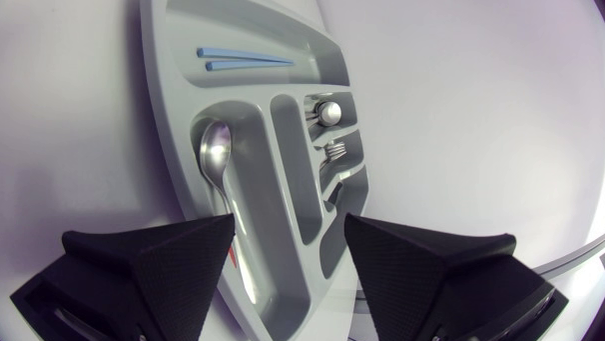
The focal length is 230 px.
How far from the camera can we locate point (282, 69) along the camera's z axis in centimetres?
26.2

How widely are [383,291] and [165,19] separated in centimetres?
15.5

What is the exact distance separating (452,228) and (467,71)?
488mm

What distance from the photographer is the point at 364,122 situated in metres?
0.61

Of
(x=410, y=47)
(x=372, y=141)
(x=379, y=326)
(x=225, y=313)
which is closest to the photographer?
(x=379, y=326)

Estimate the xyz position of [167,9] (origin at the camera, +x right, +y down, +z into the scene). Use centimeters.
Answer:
(-8.7, -10.4, 10.0)

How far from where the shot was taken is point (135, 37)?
9.0 cm

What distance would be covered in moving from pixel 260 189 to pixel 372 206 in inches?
23.59

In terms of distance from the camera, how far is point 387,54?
51.9cm

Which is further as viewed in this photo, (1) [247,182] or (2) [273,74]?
(2) [273,74]

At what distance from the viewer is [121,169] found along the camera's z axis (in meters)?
0.09

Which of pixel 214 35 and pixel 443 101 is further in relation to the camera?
pixel 443 101

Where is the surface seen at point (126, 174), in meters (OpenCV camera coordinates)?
(-0.090, 0.003, 0.091)

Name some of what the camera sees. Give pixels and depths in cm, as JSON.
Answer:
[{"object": "metal spoon", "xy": [219, 156], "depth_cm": 13.3}, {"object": "fork", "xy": [333, 151], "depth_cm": 37.7}, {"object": "organizer", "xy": [172, 111], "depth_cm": 8.7}]

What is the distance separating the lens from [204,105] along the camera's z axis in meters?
0.10

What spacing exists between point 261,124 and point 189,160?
0.06m

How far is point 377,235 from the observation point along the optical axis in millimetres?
78

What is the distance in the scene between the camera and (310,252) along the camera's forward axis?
0.619 ft
